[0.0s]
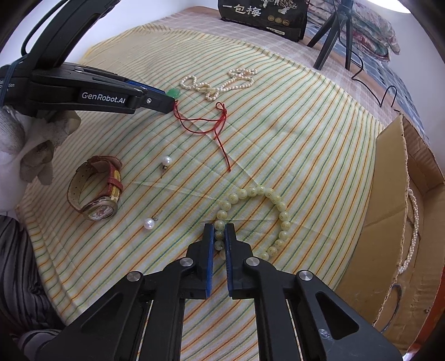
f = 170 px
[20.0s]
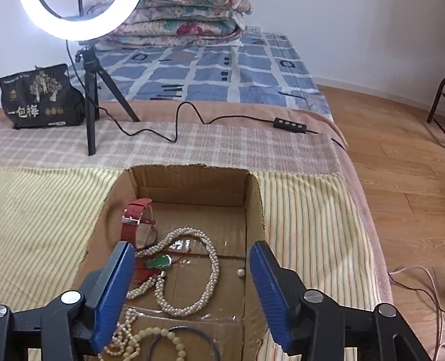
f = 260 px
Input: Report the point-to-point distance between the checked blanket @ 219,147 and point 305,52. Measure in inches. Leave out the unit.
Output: 52.8
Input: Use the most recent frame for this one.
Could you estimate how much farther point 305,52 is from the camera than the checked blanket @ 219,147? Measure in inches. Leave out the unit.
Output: 38.7
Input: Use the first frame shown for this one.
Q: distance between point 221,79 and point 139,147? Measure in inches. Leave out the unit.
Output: 5.1
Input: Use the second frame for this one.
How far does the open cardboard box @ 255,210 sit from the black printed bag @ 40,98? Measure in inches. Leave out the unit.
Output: 20.8
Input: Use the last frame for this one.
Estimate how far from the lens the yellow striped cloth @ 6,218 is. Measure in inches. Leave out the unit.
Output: 12.3
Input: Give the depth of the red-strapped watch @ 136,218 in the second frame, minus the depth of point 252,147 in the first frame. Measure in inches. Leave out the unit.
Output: 4.6
